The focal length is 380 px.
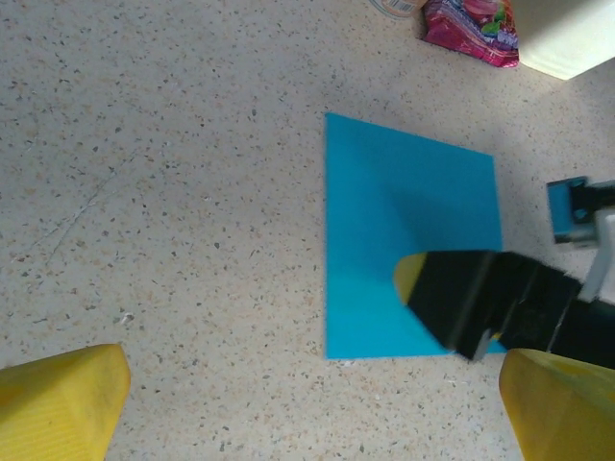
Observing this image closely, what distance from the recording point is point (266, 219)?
10.52 inches

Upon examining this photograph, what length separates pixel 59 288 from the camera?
20.7cm

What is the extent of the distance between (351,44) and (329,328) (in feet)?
0.813

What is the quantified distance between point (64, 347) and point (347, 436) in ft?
0.618

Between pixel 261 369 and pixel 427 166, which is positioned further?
pixel 427 166

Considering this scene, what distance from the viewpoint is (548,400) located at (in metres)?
0.076

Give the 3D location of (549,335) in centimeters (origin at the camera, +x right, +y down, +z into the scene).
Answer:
(12.5, 5.5, 19.1)

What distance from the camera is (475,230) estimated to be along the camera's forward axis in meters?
0.352

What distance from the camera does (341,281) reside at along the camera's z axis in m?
0.282

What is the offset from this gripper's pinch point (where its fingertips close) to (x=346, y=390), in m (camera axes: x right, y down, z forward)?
(0.027, 0.080, 0.173)

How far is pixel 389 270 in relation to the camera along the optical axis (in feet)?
0.991

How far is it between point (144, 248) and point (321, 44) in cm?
22.3

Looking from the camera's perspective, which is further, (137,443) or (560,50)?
(560,50)

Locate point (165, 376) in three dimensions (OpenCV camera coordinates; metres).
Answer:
(-0.084, 0.087, 0.220)

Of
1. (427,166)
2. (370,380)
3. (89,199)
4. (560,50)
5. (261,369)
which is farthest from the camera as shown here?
(560,50)

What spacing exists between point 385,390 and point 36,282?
0.239 m

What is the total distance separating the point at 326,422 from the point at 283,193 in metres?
0.163

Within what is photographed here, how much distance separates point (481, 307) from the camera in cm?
19.9

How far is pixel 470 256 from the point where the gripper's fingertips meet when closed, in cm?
14.1

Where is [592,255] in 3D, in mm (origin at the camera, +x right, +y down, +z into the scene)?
(326, 30, 424)

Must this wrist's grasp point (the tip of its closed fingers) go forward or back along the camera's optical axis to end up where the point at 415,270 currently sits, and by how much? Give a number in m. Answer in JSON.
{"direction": "forward", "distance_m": 0.132}

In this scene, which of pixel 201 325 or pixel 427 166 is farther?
pixel 427 166

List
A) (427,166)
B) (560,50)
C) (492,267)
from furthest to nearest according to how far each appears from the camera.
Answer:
(560,50)
(427,166)
(492,267)

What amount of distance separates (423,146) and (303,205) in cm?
14.1

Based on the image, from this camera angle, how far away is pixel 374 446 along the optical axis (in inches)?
10.49

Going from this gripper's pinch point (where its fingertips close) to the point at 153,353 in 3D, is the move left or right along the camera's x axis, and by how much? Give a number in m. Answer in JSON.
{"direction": "left", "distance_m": 0.093}

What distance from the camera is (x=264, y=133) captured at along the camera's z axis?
280mm
